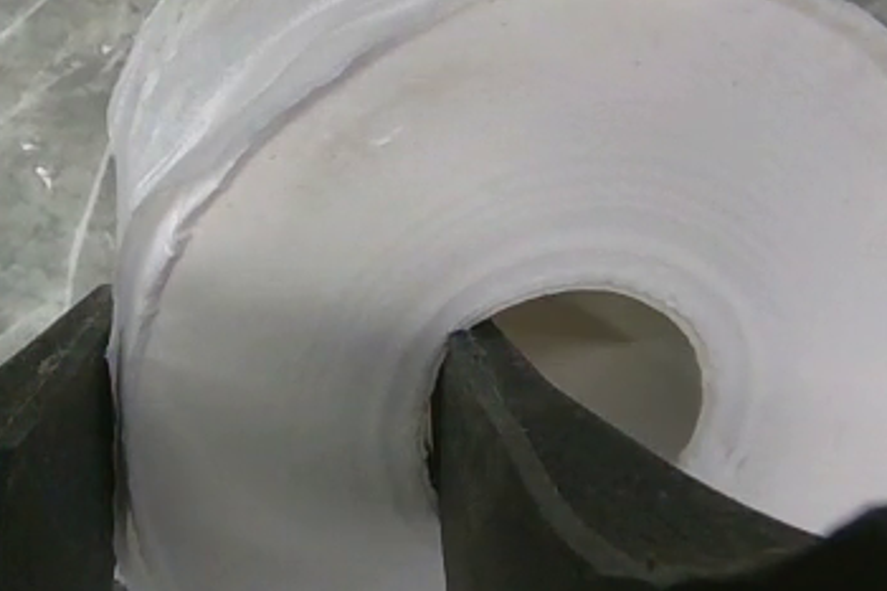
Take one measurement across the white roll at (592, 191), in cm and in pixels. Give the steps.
Actual size ~ 9.5 cm
Endpoints: (122, 451), (883, 31)
Size in pixels = sqrt((883 - 122)**2 + (451 - 31)**2) = 869 px
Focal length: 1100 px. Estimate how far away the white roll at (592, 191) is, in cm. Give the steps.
Depth = focal length * actual size / size in pixels = 1100 * 9.5 / 869 = 12.0 cm
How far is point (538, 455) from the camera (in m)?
0.088
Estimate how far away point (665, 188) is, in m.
0.119
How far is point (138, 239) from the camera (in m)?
0.123
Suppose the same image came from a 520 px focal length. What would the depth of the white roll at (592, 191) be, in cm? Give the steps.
Depth = focal length * actual size / size in pixels = 520 * 9.5 / 869 = 5.7 cm
